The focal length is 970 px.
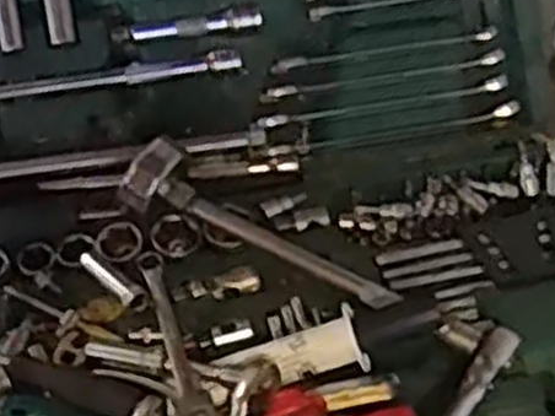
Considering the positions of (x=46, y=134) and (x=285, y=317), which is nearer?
(x=285, y=317)

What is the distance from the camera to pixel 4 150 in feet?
2.569

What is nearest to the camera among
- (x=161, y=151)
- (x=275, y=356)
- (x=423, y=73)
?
(x=275, y=356)

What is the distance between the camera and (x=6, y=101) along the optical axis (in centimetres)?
78.8

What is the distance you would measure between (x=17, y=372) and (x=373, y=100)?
0.384 metres

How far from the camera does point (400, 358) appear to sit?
695 millimetres

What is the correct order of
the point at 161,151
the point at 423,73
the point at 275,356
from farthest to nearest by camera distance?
the point at 423,73, the point at 161,151, the point at 275,356

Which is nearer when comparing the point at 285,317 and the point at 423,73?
the point at 285,317

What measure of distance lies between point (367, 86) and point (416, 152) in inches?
3.03

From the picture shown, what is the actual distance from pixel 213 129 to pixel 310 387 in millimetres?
267

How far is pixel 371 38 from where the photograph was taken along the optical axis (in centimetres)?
85.5

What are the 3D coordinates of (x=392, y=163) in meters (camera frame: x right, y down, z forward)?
(0.095, -0.036, 0.812)

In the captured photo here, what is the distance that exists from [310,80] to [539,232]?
23.0cm

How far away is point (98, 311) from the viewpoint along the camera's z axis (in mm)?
714

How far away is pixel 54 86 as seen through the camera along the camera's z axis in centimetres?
79.4

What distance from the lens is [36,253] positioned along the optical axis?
75.4 cm

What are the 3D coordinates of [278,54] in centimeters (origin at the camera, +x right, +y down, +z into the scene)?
(0.0, -13.0, 84.0)

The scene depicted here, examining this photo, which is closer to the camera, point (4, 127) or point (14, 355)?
point (14, 355)

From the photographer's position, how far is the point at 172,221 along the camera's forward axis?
75.8 cm

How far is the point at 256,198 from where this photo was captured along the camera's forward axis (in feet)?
2.603

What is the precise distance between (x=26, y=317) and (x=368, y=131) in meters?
0.332

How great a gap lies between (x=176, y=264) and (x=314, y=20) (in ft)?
0.837

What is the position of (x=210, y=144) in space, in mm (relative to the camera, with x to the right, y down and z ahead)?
(-56, -52, 808)
